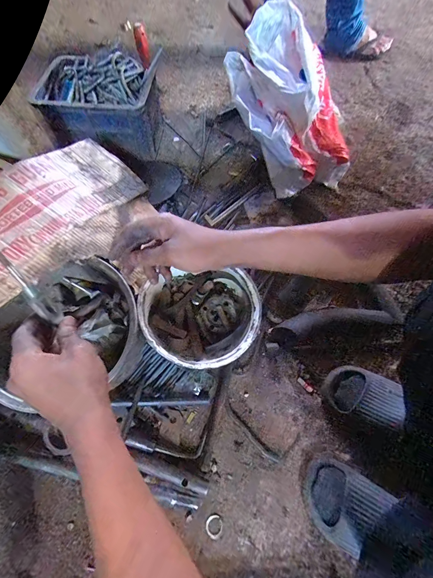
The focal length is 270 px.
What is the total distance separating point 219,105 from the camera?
36.45 inches

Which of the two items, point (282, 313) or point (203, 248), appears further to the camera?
point (282, 313)

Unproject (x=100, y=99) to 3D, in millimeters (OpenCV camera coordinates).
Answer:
(-292, -477, 677)

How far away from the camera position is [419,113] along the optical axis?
871mm

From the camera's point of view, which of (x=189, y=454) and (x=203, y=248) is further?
(x=189, y=454)

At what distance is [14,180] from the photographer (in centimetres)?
46.3

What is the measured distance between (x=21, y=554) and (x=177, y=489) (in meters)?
0.268

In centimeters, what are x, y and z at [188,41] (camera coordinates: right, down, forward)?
(-12.2, -107.4, 116.8)

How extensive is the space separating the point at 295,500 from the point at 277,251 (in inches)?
17.22

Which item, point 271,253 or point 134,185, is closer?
point 271,253

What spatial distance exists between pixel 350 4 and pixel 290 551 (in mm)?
1467

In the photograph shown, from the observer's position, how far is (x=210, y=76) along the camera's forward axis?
1.012 meters

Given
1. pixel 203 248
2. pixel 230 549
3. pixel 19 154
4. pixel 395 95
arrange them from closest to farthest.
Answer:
pixel 203 248 < pixel 230 549 < pixel 19 154 < pixel 395 95

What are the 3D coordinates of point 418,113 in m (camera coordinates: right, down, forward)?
(0.657, -0.572, 0.873)

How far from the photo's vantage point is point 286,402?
0.528 m

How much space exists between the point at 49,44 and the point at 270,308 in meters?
1.510

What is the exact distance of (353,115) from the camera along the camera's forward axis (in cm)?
88.3

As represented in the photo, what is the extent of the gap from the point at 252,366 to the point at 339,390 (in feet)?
0.570

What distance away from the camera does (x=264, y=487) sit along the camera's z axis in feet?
1.551

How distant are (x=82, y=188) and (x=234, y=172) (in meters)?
0.423

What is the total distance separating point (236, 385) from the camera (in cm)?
53.6

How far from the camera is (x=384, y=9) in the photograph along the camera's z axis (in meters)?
1.210

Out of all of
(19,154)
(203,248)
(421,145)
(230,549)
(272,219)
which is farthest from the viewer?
(421,145)
